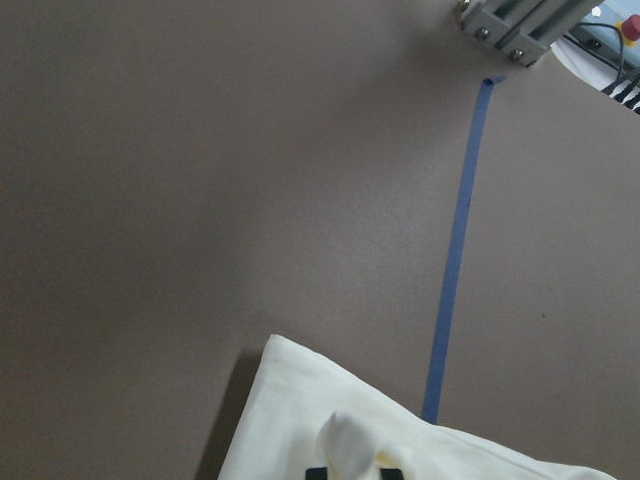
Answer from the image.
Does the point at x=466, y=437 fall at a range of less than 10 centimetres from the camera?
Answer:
no
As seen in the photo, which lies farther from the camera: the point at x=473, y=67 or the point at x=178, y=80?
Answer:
Ranking the point at x=473, y=67 and the point at x=178, y=80 by depth, the farther comes out as the point at x=473, y=67.
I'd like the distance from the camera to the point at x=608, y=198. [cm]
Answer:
The depth at the point at x=608, y=198 is 36.9 centimetres.
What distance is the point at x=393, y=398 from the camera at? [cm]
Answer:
The distance from the camera to the point at x=393, y=398 is 25.6 centimetres.
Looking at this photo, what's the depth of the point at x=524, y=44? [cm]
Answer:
The camera is separated from the point at x=524, y=44 by 34.9 centimetres.
